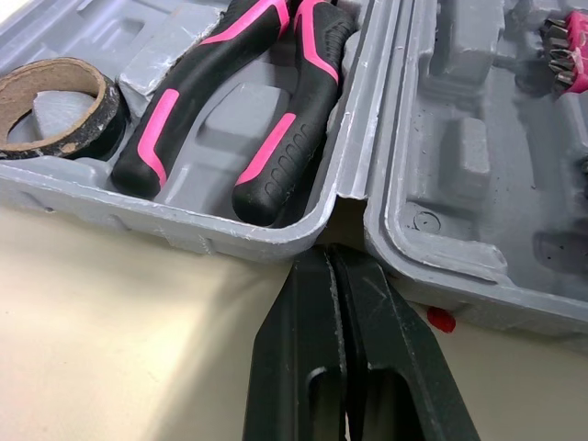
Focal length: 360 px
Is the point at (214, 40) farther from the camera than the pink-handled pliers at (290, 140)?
yes
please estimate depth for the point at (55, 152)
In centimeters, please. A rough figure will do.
Approximately 9 centimeters.
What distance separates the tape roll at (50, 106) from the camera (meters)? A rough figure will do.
Somewhere near 0.11 meters.
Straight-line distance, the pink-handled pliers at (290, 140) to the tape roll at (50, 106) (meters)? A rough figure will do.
approx 0.08 meters
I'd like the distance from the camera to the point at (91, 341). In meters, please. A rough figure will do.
Approximately 0.09 meters.
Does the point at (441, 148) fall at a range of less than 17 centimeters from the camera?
yes
